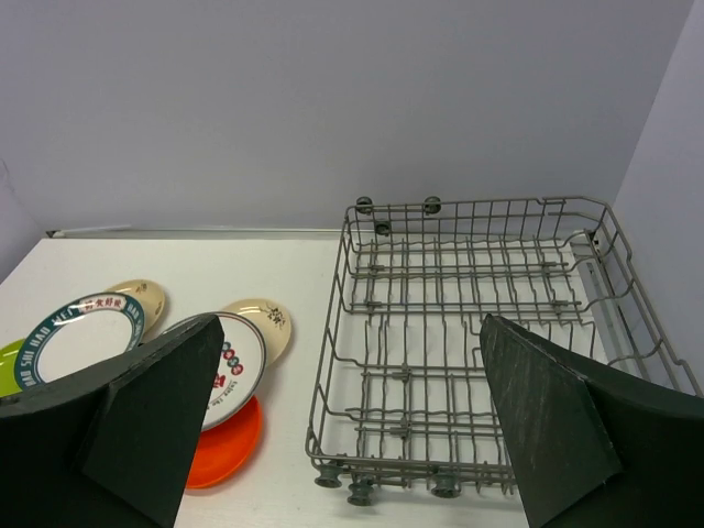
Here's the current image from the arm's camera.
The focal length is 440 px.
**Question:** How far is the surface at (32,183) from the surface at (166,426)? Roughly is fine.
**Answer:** around 1.04 m

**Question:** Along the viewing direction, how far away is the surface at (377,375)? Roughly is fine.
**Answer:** around 0.62 m

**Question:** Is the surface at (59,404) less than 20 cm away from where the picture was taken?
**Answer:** yes

